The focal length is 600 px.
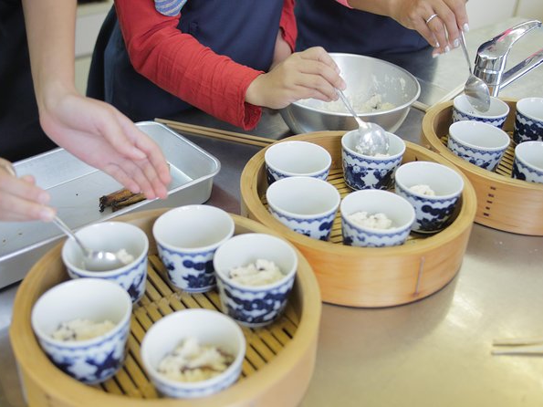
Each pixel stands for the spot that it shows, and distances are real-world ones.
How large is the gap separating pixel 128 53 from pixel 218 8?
245 millimetres

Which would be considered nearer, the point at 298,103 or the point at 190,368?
the point at 190,368

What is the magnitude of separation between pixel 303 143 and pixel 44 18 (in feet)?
1.68

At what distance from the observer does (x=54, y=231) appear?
1.11m

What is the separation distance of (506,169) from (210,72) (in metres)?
0.65

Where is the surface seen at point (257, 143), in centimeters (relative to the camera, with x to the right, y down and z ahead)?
(-3, -13, 134)

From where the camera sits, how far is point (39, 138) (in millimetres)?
1534

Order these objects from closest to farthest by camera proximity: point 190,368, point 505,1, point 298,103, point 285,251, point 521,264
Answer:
1. point 190,368
2. point 285,251
3. point 521,264
4. point 298,103
5. point 505,1

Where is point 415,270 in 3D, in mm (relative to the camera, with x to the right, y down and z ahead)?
(218, 101, 897)

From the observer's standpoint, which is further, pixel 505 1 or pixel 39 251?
pixel 505 1

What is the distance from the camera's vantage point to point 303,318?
0.75 m

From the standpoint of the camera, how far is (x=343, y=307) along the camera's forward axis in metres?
0.92

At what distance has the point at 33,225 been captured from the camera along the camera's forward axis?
44.2 inches

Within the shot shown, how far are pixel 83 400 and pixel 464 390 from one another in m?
0.49

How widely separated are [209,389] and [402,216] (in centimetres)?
45

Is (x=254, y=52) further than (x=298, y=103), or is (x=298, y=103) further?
(x=254, y=52)

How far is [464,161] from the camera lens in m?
1.13

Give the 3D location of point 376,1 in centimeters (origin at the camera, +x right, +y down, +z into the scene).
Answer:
(28, -55, 160)

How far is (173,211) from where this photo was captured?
91 cm

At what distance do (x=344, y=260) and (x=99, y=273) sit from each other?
1.13 feet

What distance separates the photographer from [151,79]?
54.1 inches

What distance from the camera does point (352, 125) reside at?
125 centimetres

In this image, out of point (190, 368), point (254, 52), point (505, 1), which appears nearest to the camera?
point (190, 368)
